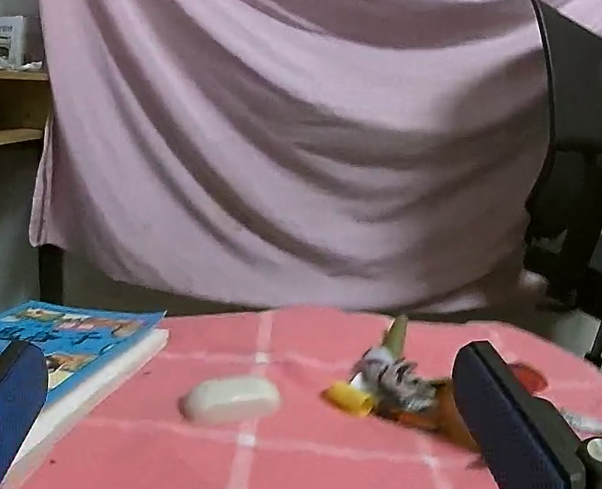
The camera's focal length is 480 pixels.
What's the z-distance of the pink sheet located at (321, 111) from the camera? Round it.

The pink sheet located at (321, 111) sits about 0.99 m away.

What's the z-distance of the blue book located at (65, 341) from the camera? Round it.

The blue book located at (65, 341) sits about 0.29 m away.

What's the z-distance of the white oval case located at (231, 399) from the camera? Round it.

The white oval case located at (231, 399) sits about 0.26 m away.

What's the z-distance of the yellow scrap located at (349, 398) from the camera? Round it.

The yellow scrap located at (349, 398) sits about 0.29 m away.

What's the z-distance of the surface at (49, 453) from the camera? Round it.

The surface at (49, 453) sits about 0.20 m away.

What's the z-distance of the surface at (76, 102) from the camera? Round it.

The surface at (76, 102) sits about 0.93 m away.

